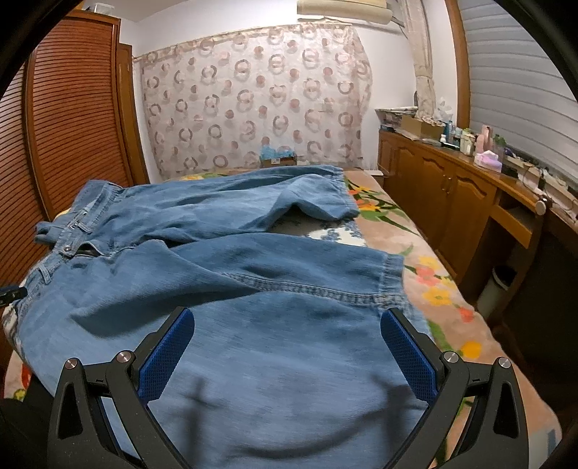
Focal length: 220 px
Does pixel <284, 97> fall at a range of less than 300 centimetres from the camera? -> Yes.
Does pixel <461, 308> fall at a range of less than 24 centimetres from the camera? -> No.
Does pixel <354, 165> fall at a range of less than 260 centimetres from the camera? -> Yes.
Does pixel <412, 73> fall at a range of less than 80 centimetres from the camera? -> No.
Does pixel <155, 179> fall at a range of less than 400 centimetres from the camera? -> Yes.
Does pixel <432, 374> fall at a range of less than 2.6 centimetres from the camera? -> No.
